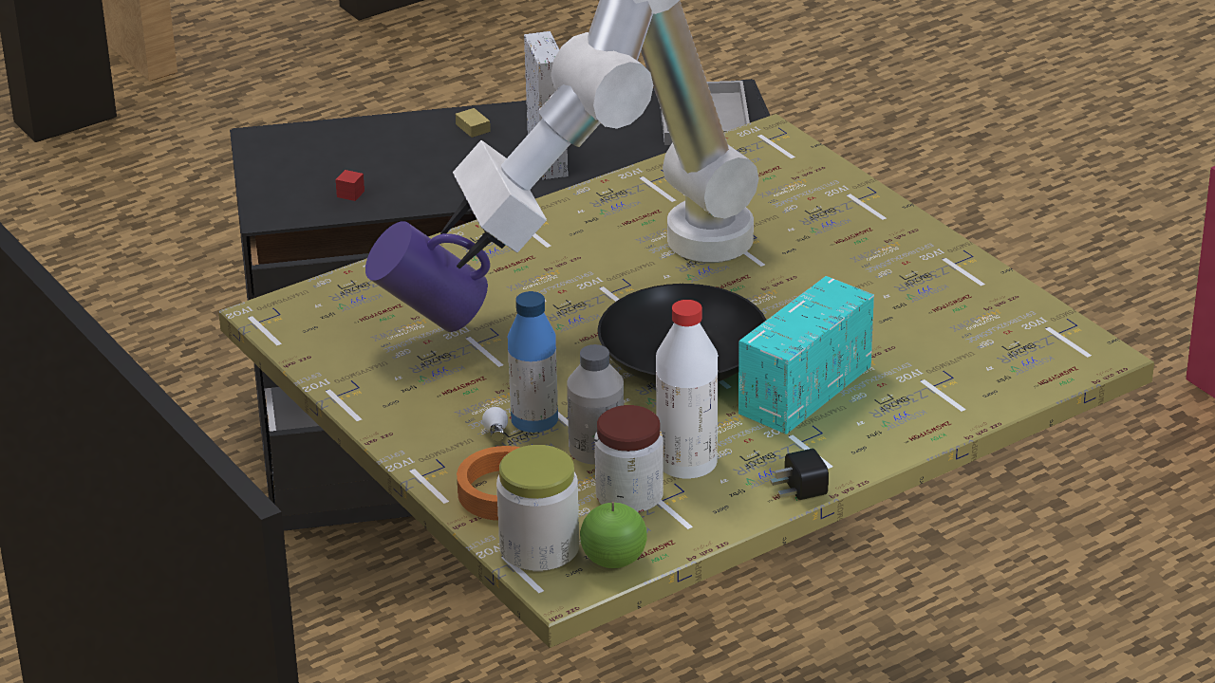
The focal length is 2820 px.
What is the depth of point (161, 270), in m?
4.74
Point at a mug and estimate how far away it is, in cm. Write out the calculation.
Location: (428, 275)
Endpoints: (381, 234), (482, 302)
Size in pixels = sqrt((482 - 381)^2 + (302 - 234)^2) = 122 px
Real size: about 13.2 cm
Depth = focal length * real size / size in pixels = 2820 * 13.2 / 122 = 305.1 cm
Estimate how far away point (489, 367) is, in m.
3.09
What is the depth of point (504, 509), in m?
2.76
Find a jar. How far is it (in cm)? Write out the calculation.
Location: (537, 507)
Endpoints: (536, 445), (539, 571)
Size in pixels = sqrt((539 - 536)^2 + (571 - 445)^2) = 126 px
Real size: about 12.4 cm
Depth = focal length * real size / size in pixels = 2820 * 12.4 / 126 = 277.5 cm
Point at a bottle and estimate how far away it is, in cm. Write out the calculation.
Location: (687, 395)
Endpoints: (656, 388), (717, 388)
Size in pixels = 717 - 656 = 61 px
Real size: about 6.2 cm
Depth = focal length * real size / size in pixels = 2820 * 6.2 / 61 = 286.6 cm
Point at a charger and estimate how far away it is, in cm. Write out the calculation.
Location: (803, 475)
Endpoints: (794, 453), (804, 498)
Size in pixels = sqrt((804 - 794)^2 + (498 - 453)^2) = 46 px
Real size: about 4.8 cm
Depth = focal length * real size / size in pixels = 2820 * 4.8 / 46 = 294.3 cm
